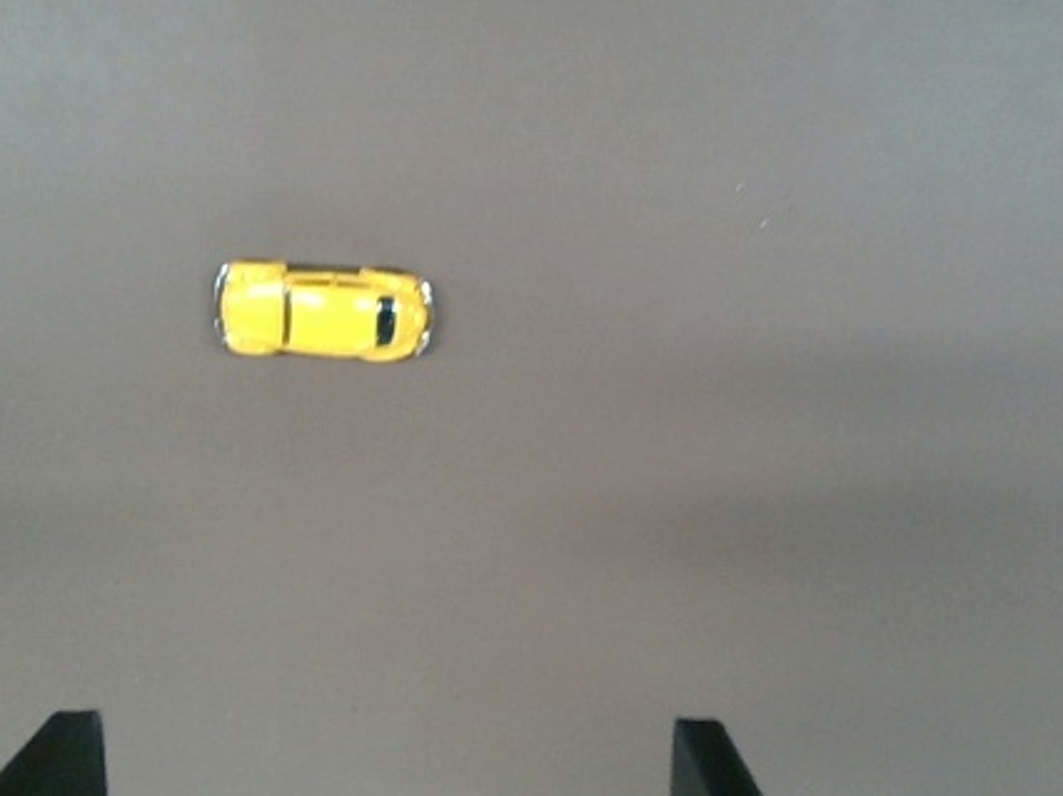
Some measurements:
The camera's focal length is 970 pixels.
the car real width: 4.4 cm
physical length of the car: 10.9 cm
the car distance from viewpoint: 47.6 cm
